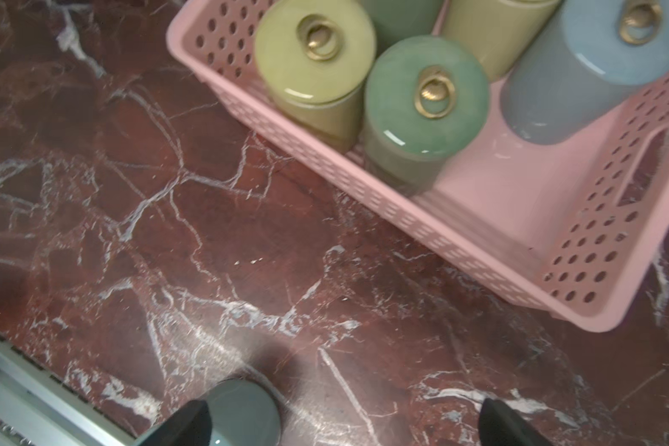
What lateral offset do the fingertips have to make up to be aligned with the pink basket at (550,220)? (Unit: cm) right by 18.5 centimetres
Looking at this frame, how far are the fingertips from the olive-green tea canister at (493,27)? (Unit: cm) 26.7 centimetres
Relative to the gripper's current aim, how far over and up or down is the green canister at (315,39)? (Unit: cm) left by 1.9 centimetres, then up by 11.8 centimetres
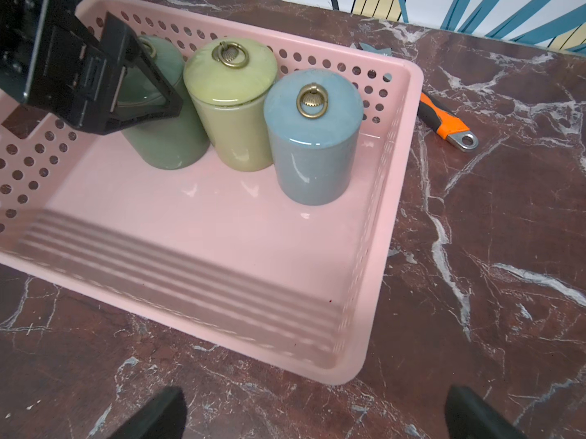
What lateral offset do the fingertips have to make up to be aligned with the blue canister at (314,110)? (Unit: cm) left by 0.2 centimetres
Looking at this frame, how far are the fingertips from the pink basket at (194,247)? (Unit: cm) 21.3 centimetres
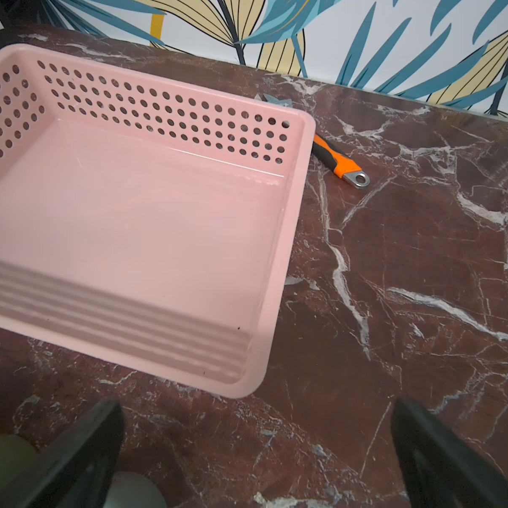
What lateral offset do the fingertips have to make up to be aligned with the pink basket at (100,225)? (Unit: cm) left by 16.8 centimetres
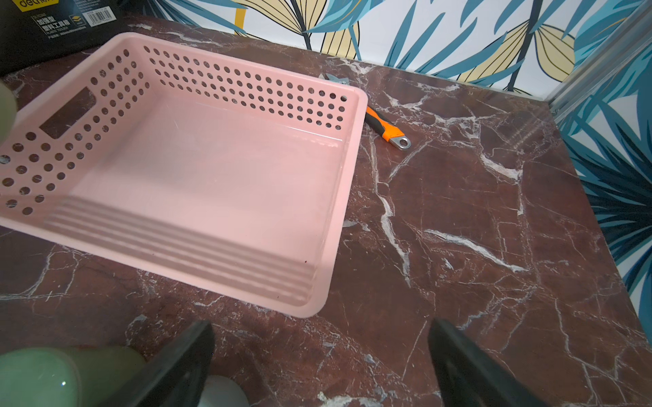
What lateral offset do the fingertips have to make up to be aligned with the pink basket at (191,180)? (Unit: cm) left by 17.3 centimetres
